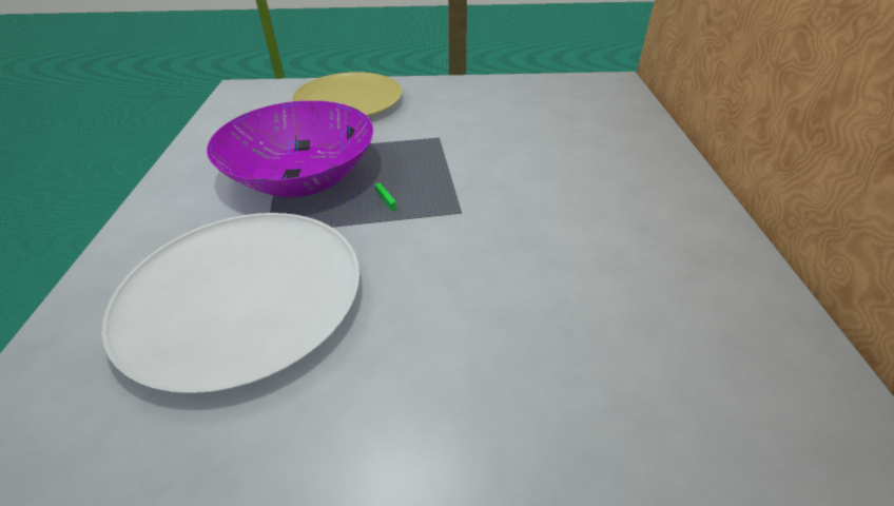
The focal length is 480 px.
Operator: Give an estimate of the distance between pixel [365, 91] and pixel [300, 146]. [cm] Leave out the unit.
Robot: 23.2
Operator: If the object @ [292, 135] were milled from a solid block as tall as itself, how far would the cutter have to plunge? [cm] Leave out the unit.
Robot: 5.9
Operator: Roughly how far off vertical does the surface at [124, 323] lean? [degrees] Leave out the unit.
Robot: 68
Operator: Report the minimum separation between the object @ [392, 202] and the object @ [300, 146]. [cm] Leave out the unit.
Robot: 3.9
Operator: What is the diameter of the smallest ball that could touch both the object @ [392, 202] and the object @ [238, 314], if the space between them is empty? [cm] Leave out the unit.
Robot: 9.1
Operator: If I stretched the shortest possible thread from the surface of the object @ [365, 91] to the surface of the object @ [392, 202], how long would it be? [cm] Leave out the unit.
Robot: 21.2
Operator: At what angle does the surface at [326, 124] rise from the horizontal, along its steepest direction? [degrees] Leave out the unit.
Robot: 50
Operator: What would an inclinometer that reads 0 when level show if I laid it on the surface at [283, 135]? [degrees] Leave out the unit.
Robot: 47
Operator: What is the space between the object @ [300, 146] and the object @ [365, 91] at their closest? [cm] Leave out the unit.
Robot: 4.3
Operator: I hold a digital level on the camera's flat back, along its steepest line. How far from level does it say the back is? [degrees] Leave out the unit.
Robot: 48
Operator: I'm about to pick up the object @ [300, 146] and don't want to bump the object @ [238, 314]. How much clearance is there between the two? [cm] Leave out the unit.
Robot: 3.3
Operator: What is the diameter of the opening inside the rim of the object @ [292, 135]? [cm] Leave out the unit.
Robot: 23.7
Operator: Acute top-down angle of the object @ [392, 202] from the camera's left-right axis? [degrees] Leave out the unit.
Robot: 60
